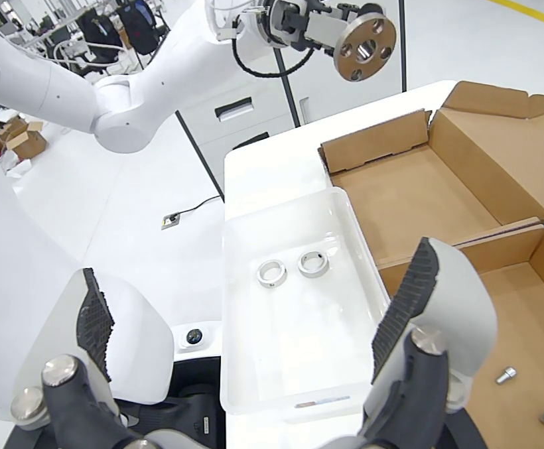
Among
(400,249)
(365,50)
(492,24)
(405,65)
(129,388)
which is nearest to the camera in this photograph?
(365,50)

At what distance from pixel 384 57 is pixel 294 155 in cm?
48.6

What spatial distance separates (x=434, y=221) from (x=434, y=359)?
19.36 inches

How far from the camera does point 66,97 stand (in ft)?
1.547

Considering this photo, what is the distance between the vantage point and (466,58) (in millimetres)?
2302

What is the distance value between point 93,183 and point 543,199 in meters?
3.247

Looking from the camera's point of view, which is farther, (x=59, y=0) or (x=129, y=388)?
(x=59, y=0)

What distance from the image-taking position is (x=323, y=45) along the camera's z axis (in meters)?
0.302

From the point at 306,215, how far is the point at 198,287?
3.898 ft

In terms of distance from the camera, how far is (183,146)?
273.3 centimetres

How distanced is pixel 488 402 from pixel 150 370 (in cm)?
44.0

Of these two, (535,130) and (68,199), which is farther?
(68,199)

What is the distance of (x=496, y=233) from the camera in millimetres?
390

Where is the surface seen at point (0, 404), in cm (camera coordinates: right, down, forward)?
(-31.7, 20.8, 33.2)

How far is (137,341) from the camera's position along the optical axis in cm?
44.2

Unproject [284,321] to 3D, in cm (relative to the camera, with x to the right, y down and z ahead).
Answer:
(1.4, 14.5, 46.4)

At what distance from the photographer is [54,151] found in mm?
3942

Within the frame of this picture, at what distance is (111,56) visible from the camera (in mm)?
3759

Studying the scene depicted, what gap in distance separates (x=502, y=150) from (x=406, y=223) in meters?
0.188

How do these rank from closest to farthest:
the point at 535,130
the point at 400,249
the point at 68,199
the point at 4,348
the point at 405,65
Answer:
the point at 4,348
the point at 400,249
the point at 535,130
the point at 405,65
the point at 68,199

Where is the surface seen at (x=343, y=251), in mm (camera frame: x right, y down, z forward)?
(111, 45, 514)

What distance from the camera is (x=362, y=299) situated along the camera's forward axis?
447 mm

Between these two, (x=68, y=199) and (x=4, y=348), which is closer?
(x=4, y=348)
